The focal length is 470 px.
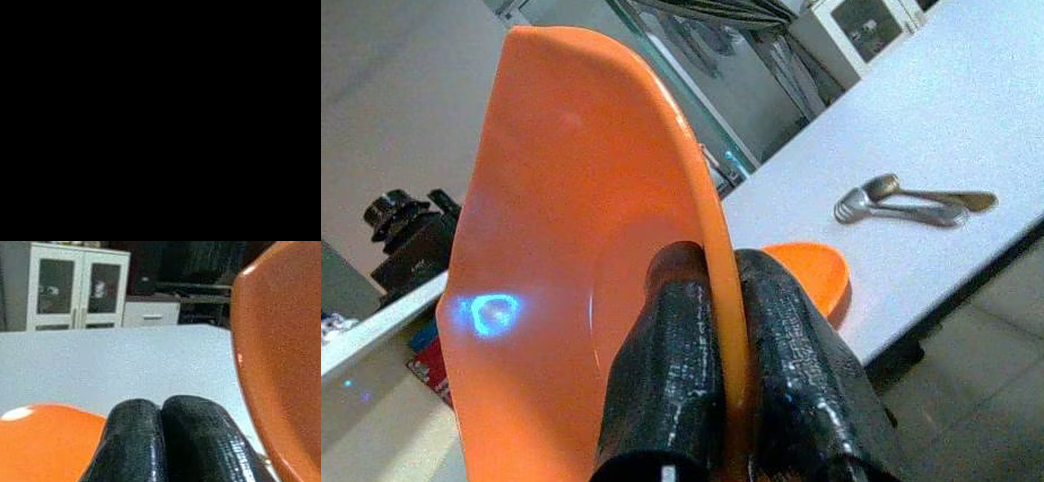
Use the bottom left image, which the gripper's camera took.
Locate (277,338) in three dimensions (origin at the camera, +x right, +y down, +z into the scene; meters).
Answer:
(0.063, -0.012, 0.259)

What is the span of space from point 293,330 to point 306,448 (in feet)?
0.217

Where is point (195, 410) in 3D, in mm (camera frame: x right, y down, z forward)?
(6, 9, 86)

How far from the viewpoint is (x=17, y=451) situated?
1.462 ft

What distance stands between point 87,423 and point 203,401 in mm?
439

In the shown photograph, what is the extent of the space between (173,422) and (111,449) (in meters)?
0.017

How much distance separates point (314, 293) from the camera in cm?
27.5

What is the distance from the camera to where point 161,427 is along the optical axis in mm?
85

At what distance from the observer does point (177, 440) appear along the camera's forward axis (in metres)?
0.085

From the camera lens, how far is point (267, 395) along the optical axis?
24.1cm

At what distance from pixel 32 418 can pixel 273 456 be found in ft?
1.168

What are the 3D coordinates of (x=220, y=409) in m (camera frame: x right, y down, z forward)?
(0.011, 0.009, 0.091)

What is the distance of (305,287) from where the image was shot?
10.70 inches

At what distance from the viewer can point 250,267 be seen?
0.256 meters

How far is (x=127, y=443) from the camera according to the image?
0.074 m

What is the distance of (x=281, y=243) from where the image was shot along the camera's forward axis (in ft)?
0.873
